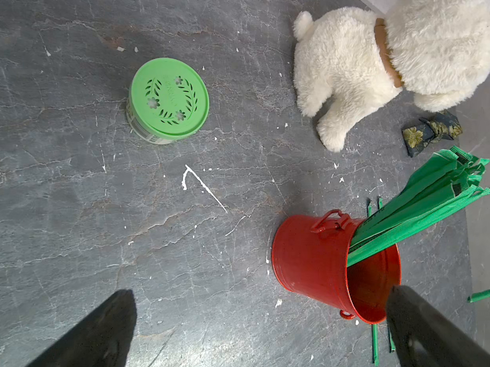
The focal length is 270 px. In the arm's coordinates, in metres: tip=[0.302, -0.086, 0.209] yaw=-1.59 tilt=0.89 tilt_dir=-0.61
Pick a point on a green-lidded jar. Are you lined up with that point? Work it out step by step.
Green-lidded jar: at (166, 106)
Spot straight below the gripper: (145, 254)
Error right in the image ≈ -0.005 m (measured in the arm's xy plane; from this camera angle, the point appears right of the landing spot)
Error up in the image ≈ 0.119 m
Image right, in the arm's axes = (cos(yaw), sin(yaw)) = (cos(-1.59), sin(-1.59)) = (-0.019, -1.000)
Image up, in the arm's axes = (-sin(yaw), cos(yaw)) = (1.000, -0.019)
Move = error right * image right + error up * image up = -0.005 * (-0.019, -1.000) + 0.119 * (1.000, -0.019) = (0.119, 0.003) m
Target = tip + move = (0.302, -0.086) + (0.119, 0.003) = (0.421, -0.083) m
Distance to move = sqrt(0.119^2 + 0.003^2) = 0.119 m
Lined up (within 0.02 m)? 0.119 >= 0.02, so no
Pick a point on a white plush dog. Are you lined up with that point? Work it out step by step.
White plush dog: at (433, 49)
Spot straight below the gripper: (145, 254)
Error right in the image ≈ 0.230 m
Error up in the image ≈ 0.194 m
Image right, in the arm's axes = (cos(yaw), sin(yaw)) = (cos(-1.59), sin(-1.59)) = (-0.019, -1.000)
Image up, in the arm's axes = (-sin(yaw), cos(yaw)) = (1.000, -0.019)
Move = error right * image right + error up * image up = 0.230 * (-0.019, -1.000) + 0.194 * (1.000, -0.019) = (0.190, -0.234) m
Target = tip + move = (0.302, -0.086) + (0.190, -0.234) = (0.492, -0.320) m
Distance to move = sqrt(0.190^2 + (-0.234)^2) = 0.301 m
Lined up (within 0.02 m)? 0.301 >= 0.02, so no
